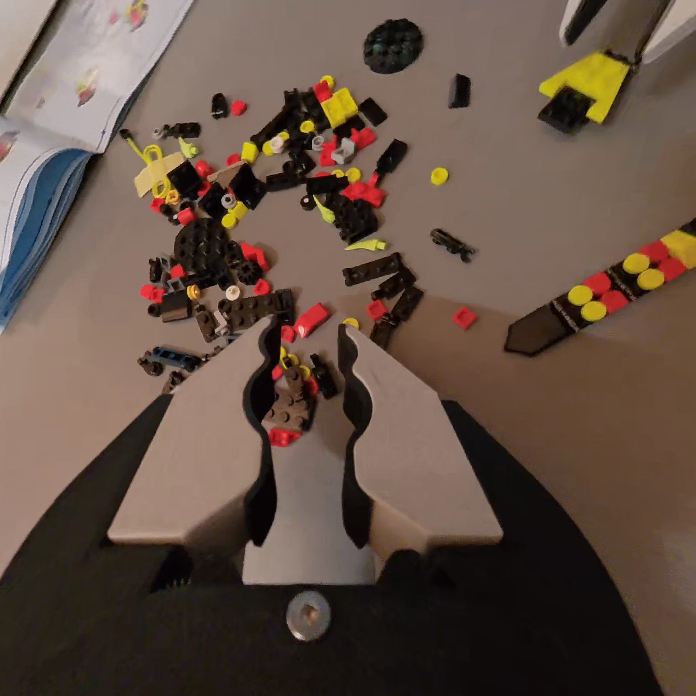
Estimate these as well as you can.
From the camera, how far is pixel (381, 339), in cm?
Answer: 17.5 centimetres
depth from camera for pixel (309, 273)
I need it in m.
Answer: 0.192 metres
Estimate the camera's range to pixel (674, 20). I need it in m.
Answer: 0.123 metres
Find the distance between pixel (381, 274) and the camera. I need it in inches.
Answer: 7.2 inches
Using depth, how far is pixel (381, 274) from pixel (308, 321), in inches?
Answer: 1.7 inches
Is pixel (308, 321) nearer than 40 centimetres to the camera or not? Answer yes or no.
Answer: yes
